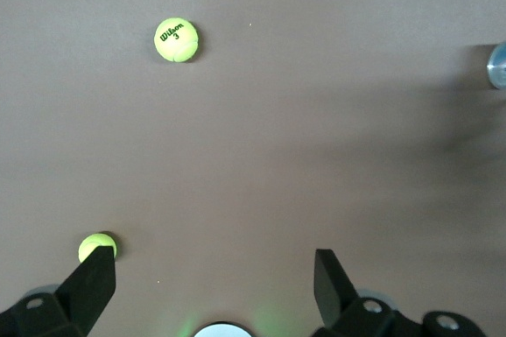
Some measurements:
To fit around the tennis ball at (176, 38), the fingers should spread 68 mm.
Along the camera's viewing axis, the tennis ball at (176, 38) is 517 mm out.
